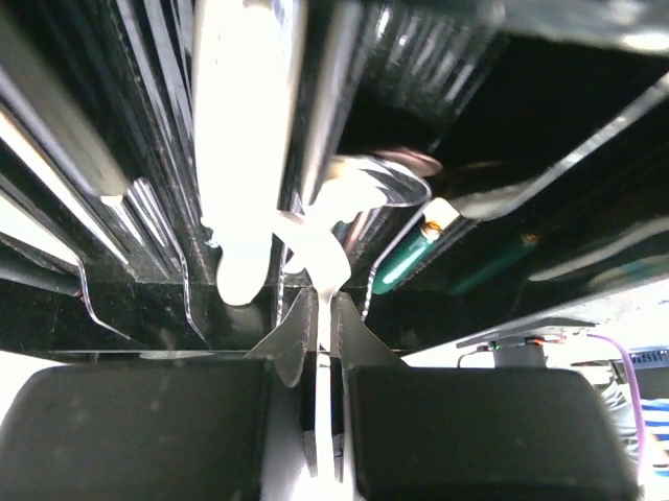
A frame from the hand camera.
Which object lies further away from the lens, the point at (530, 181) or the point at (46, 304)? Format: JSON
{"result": "point at (46, 304)"}
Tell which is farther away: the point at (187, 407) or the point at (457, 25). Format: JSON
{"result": "point at (457, 25)"}
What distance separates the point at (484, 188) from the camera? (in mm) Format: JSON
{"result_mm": 104}
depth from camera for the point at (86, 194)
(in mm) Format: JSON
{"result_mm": 139}
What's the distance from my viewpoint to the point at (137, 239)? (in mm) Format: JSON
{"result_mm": 177}
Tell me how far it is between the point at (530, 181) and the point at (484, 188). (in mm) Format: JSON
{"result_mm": 17}
